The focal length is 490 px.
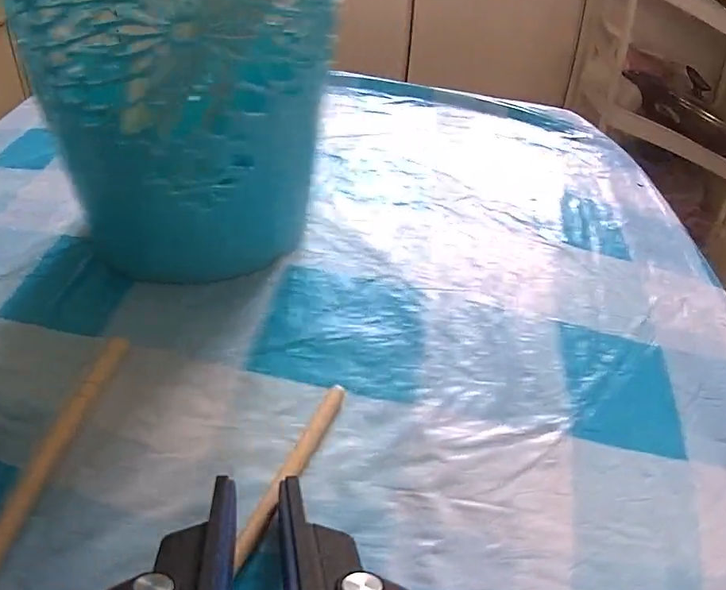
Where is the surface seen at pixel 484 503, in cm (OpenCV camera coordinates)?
(3.7, 5.8, 12.9)

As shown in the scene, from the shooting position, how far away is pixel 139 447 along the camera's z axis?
0.417 ft

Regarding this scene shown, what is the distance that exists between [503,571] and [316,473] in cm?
6.1

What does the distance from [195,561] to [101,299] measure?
124 millimetres

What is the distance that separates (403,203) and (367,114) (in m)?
0.108

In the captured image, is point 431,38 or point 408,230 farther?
point 431,38

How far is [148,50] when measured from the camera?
0.371ft

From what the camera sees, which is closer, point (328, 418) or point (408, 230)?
point (328, 418)

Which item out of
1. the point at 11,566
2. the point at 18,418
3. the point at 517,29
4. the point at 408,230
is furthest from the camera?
the point at 517,29

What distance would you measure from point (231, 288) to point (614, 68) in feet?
2.907

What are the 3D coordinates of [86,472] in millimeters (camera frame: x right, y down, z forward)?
(-79, 50, 118)

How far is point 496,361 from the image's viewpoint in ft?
0.558

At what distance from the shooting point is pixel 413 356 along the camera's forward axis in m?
0.167

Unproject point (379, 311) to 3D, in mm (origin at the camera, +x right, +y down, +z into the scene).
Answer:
(6, 6, 181)

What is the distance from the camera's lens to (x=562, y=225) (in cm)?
24.4

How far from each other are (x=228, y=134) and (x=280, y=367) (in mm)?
77

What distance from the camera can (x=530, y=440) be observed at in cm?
14.7

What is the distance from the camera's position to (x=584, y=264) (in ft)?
0.729

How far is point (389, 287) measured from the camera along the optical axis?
191 mm

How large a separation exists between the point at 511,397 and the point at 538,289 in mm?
63

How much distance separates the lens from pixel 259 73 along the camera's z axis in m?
0.134

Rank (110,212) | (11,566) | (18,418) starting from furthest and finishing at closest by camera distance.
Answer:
1. (110,212)
2. (18,418)
3. (11,566)

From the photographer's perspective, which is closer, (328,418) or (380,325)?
(328,418)
